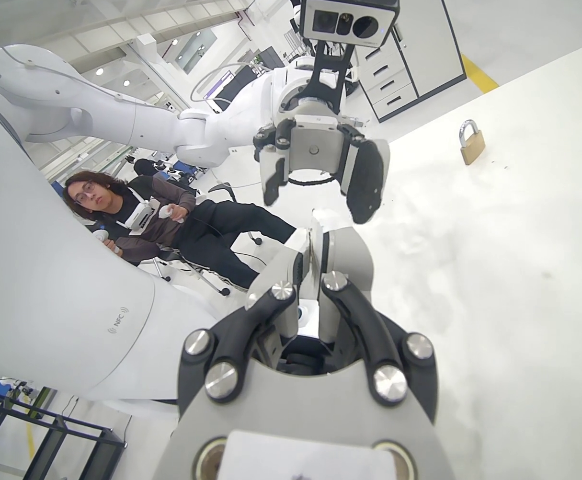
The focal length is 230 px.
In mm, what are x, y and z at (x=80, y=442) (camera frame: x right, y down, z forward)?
(-1551, 1498, 1572)

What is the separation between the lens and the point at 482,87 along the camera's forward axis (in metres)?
1.516

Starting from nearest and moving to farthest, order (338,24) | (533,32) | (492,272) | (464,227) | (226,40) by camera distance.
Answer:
(338,24), (492,272), (464,227), (533,32), (226,40)

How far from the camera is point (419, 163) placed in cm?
41.9

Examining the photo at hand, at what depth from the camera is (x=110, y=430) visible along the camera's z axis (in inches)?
65.20

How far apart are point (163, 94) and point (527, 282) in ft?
19.201

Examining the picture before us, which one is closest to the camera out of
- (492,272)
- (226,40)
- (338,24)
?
(338,24)

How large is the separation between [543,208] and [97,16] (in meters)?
5.550

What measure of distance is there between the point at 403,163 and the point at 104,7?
5.427m

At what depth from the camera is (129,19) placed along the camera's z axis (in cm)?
340.8

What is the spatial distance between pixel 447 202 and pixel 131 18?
18.796 feet

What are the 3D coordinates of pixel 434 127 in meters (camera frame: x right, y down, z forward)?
(0.305, -0.236, 0.447)

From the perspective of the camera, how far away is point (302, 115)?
0.672 feet

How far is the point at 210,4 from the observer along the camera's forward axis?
4204mm

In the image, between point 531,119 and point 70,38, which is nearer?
point 531,119

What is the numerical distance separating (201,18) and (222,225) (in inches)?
215.85

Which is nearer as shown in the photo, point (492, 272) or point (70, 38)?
point (492, 272)

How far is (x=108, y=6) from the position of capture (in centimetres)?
308.3

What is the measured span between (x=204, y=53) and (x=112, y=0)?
5.747ft

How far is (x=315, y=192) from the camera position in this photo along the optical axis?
209.4cm

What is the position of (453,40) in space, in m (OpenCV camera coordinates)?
(1.256, -1.529, 1.512)

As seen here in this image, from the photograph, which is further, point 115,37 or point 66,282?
point 115,37

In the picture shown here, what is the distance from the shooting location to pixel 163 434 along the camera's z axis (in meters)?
1.431
